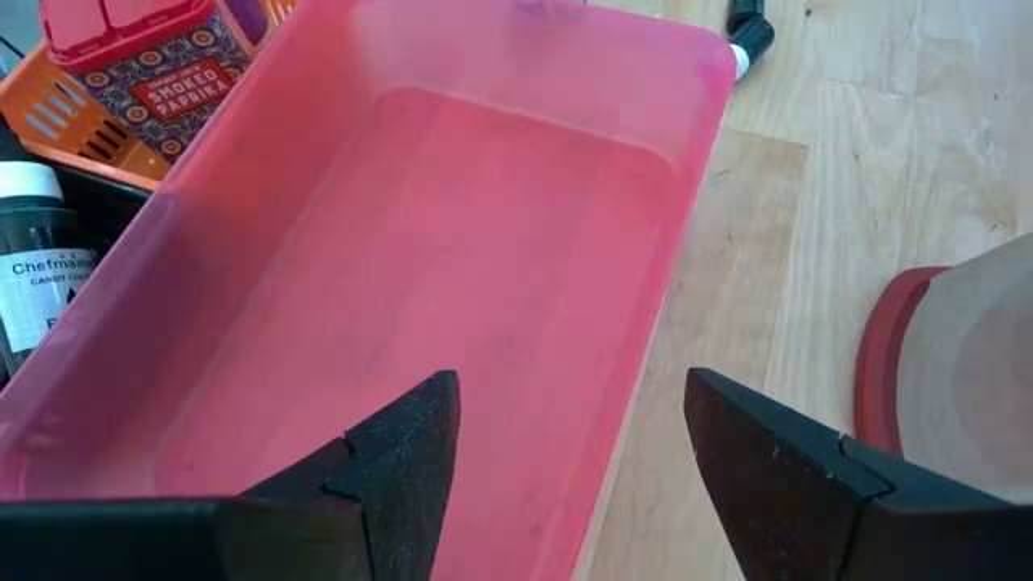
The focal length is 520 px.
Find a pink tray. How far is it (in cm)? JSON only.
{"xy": [410, 220], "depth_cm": 25.6}
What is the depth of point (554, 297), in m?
0.236
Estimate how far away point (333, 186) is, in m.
0.265
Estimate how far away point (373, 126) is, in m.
0.278
